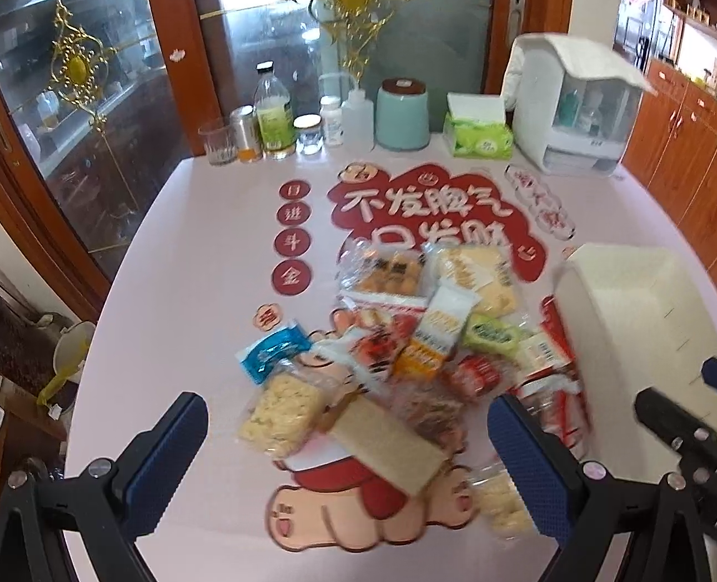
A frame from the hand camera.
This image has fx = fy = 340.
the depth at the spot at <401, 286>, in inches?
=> 15
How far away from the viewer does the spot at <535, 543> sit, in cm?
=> 23
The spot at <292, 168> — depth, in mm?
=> 617
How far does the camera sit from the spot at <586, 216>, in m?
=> 0.53
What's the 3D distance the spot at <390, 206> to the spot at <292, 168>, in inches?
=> 9
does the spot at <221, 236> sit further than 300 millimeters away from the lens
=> Yep.
